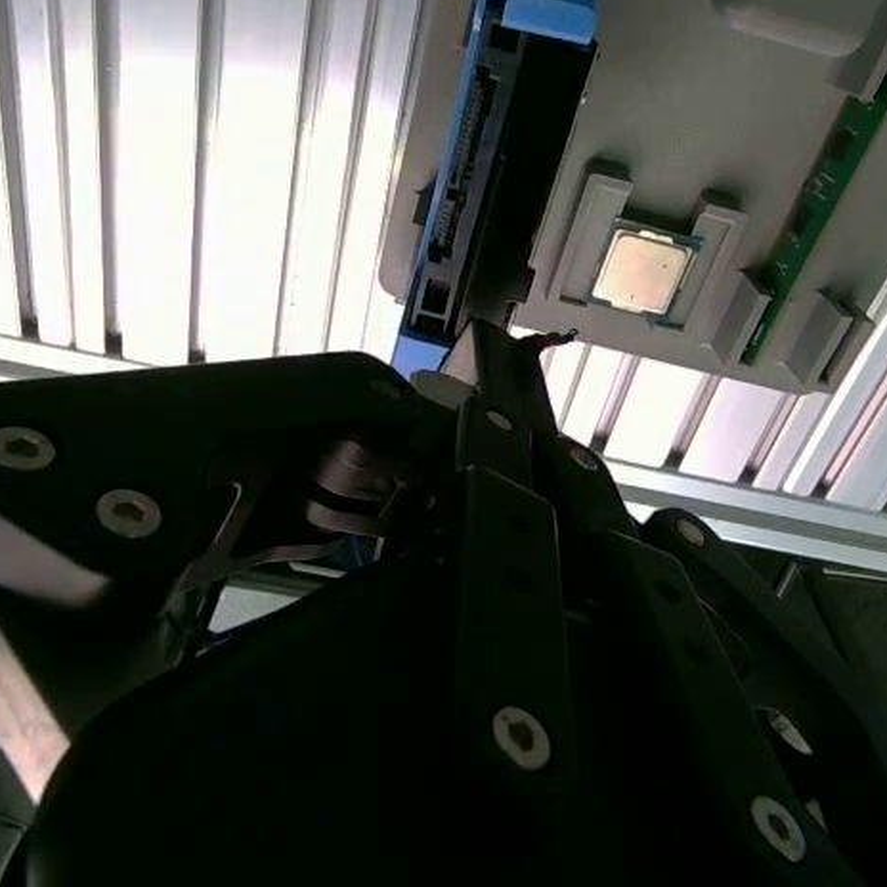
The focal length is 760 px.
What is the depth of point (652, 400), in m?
0.357
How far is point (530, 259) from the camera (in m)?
0.165
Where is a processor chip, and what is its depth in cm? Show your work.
Pixel: (645, 264)
Endpoints: (623, 309), (658, 232)
Apparent span = √((658 − 623)² + (309 − 232)²) = 85 px
Actual span ≈ 3.3 cm
Depth = focal length × actual span ÷ apparent span = 760 × 3.3 ÷ 85 = 29.5 cm
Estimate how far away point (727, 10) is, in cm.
14.6
